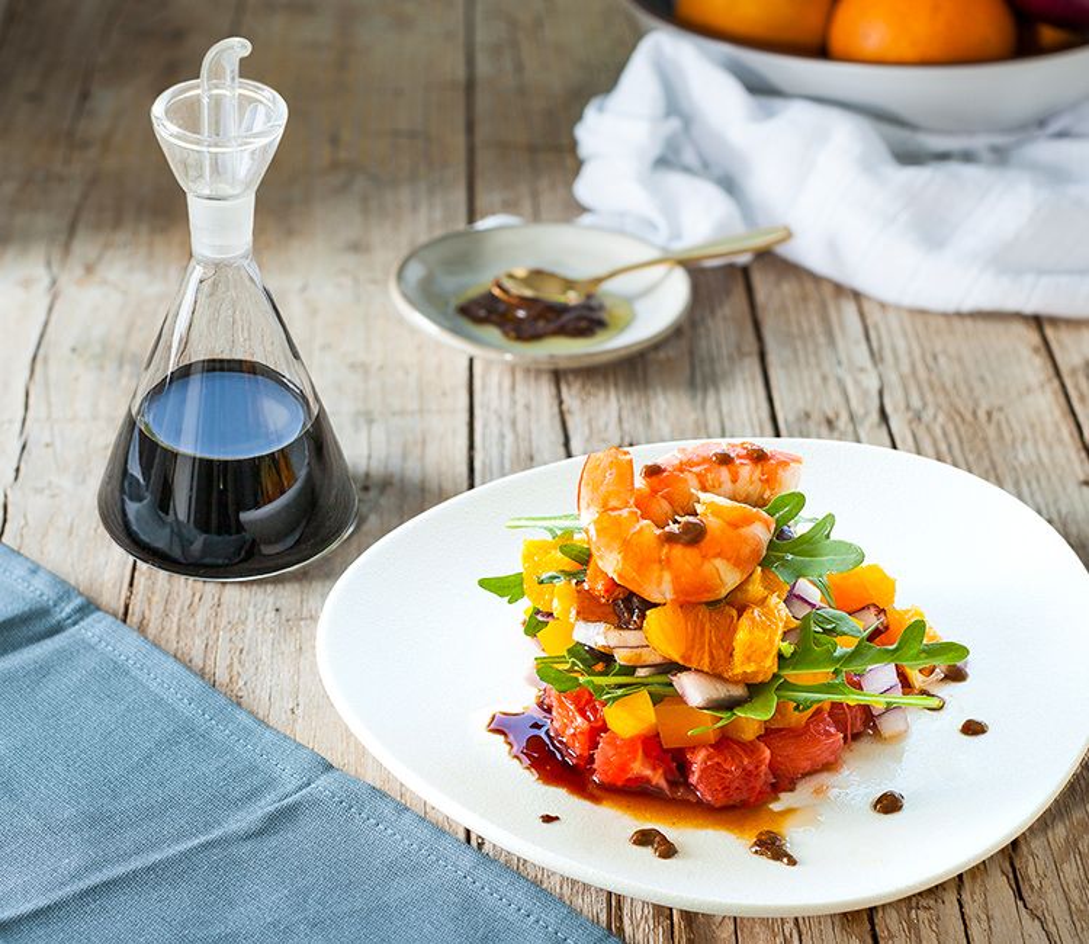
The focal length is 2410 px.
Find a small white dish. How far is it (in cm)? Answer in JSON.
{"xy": [540, 250], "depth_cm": 109.7}
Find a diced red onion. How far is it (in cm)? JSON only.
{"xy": [709, 690], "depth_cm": 72.0}
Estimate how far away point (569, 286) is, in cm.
106.6
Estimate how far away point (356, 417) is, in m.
0.993
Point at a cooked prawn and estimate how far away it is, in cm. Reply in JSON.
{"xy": [670, 543], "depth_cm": 70.4}
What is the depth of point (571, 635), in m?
0.746
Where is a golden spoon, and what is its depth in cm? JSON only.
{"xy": [585, 288], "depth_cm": 106.5}
